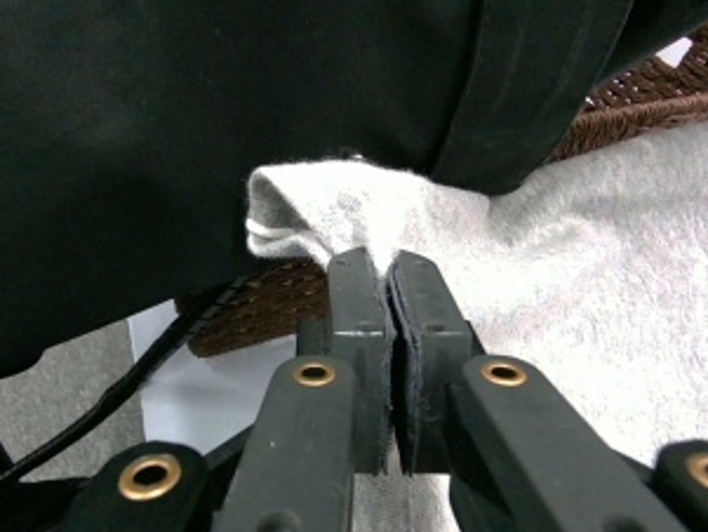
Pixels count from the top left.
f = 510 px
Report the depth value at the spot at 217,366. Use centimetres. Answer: 28.4
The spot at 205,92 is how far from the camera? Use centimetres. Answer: 13.5
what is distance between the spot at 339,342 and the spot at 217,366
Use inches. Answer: 8.7
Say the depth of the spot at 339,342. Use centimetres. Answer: 8.0
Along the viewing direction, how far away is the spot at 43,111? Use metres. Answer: 0.123
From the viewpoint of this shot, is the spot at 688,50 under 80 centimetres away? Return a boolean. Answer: True
